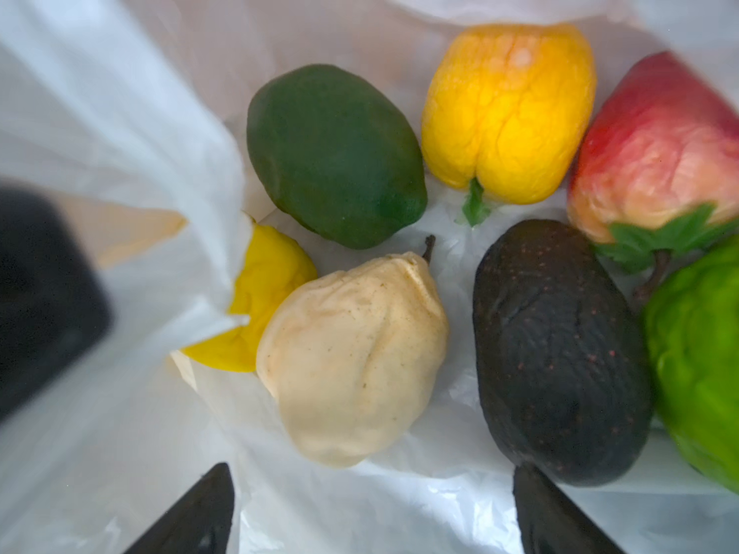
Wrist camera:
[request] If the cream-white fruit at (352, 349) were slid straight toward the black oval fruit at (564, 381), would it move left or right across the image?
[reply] right
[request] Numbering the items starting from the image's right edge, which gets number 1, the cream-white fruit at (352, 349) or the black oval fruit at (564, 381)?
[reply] the black oval fruit
